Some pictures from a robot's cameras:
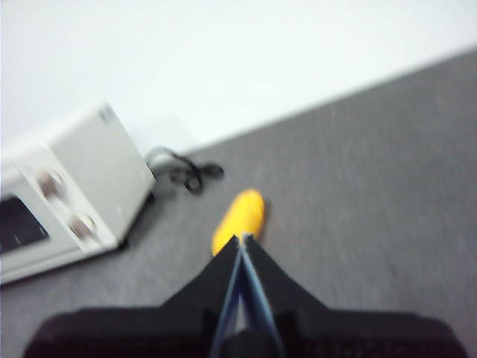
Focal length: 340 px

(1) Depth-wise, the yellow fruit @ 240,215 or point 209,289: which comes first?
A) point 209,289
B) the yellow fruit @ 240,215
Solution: A
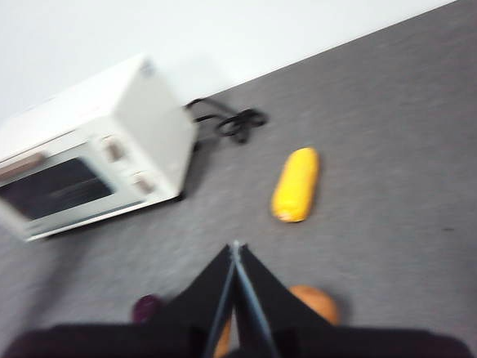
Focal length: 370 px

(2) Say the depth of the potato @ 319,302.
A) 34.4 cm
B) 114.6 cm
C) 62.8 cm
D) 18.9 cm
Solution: A
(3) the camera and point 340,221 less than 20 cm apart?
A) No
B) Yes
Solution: A
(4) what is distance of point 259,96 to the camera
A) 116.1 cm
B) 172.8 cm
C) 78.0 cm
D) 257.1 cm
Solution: C
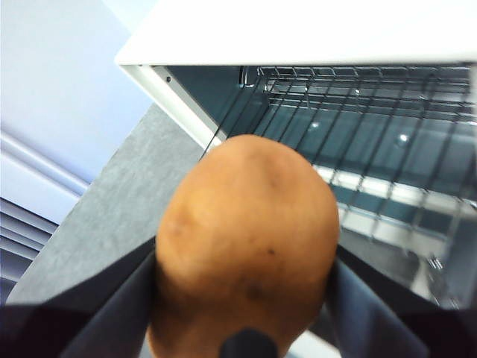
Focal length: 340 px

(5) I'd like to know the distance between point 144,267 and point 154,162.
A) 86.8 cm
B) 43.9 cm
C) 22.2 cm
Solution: B
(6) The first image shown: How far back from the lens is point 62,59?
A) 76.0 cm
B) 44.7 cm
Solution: A
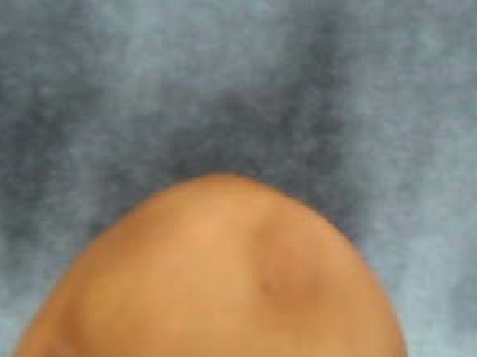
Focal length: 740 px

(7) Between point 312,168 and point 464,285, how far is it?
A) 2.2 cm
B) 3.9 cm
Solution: B
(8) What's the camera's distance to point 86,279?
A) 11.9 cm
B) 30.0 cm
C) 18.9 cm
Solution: A
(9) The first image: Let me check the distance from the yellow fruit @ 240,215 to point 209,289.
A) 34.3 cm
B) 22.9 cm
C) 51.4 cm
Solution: A
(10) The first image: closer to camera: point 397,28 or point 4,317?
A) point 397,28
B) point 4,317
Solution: B
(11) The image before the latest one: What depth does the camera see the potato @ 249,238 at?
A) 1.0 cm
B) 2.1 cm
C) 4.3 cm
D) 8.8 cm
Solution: D
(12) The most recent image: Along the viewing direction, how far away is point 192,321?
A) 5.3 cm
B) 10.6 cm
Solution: B
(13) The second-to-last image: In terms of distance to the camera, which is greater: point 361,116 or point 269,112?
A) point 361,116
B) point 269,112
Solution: B
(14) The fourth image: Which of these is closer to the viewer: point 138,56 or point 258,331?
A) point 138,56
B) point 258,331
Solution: B
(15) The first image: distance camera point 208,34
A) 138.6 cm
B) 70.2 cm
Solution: B
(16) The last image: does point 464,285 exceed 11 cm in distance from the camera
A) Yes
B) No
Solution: A
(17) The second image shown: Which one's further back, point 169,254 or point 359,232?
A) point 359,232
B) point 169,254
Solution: B
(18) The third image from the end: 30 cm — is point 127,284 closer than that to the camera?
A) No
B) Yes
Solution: A
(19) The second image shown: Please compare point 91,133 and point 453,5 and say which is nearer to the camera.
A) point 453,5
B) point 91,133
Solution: B
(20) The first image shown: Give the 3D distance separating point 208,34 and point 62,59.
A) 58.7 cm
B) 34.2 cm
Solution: B
